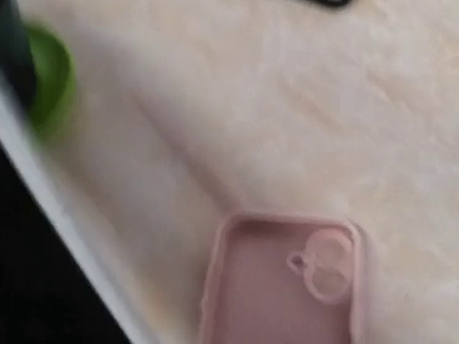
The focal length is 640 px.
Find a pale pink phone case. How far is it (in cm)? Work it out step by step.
Location: (282, 325)
Edge pixels: (203, 313), (362, 313)
Apparent span = 362 - 203 = 159 px
True span ~ 7.9 cm
Distance from the camera = focal length * true span / apparent span = 640 * 7.9 / 159 = 31.8 cm
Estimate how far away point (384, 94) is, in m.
0.413
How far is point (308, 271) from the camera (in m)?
0.326
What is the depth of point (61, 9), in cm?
45.4
